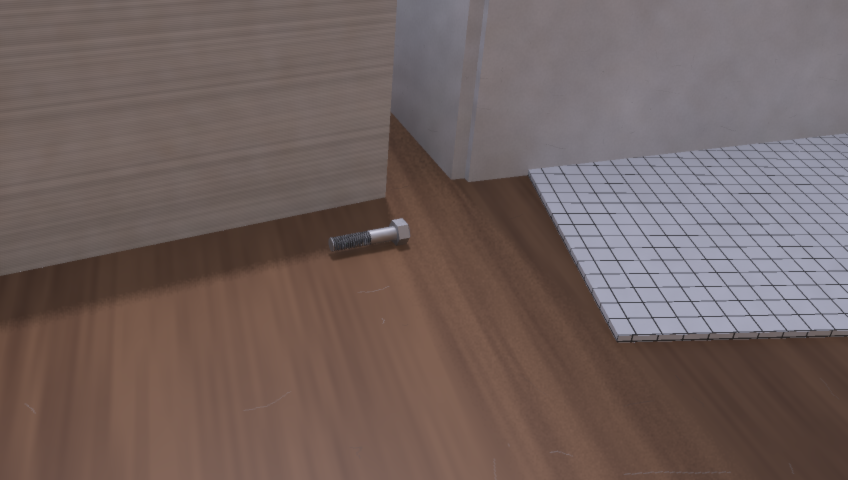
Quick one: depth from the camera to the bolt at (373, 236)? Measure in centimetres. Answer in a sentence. In this image, the depth of the bolt at (373, 236) is roughly 27.7 cm.
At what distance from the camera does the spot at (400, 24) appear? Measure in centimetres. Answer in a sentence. Looking through the camera, the spot at (400, 24) is about 35.9 cm away.
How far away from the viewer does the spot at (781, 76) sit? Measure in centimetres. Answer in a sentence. The range from the camera to the spot at (781, 76) is 36.4 cm.
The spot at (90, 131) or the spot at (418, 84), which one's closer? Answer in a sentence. Between the spot at (418, 84) and the spot at (90, 131), the lens is nearest to the spot at (90, 131).
